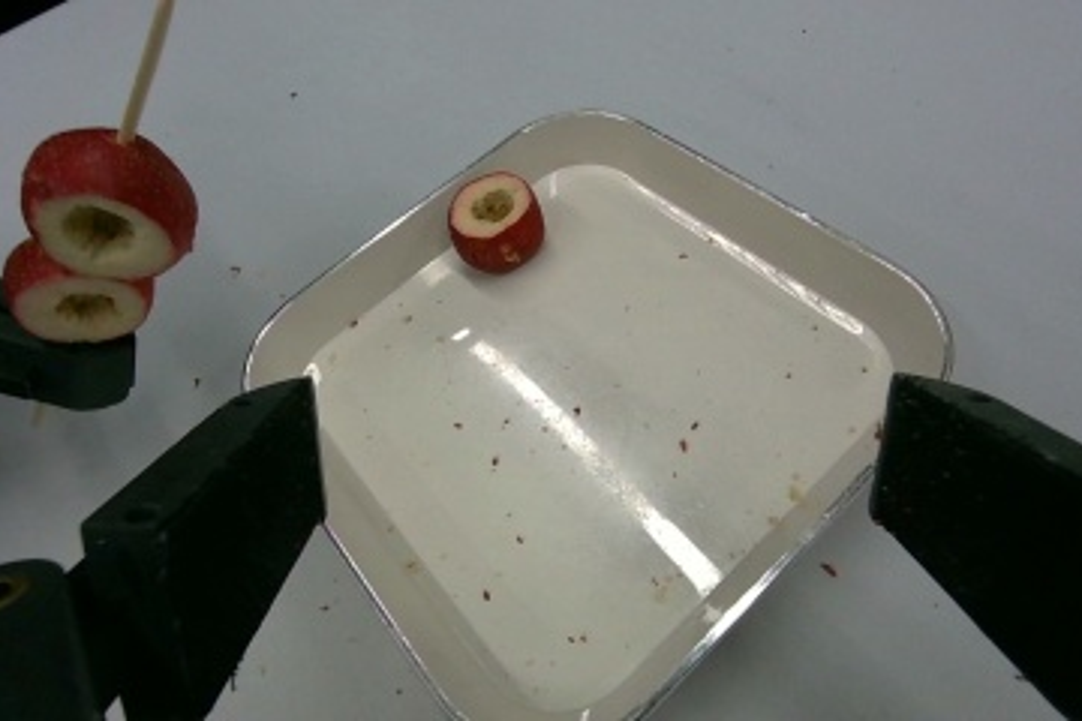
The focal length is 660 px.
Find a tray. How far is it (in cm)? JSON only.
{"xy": [602, 413], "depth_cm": 17.8}
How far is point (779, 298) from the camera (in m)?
0.186
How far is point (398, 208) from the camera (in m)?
0.241
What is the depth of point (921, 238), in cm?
19.1
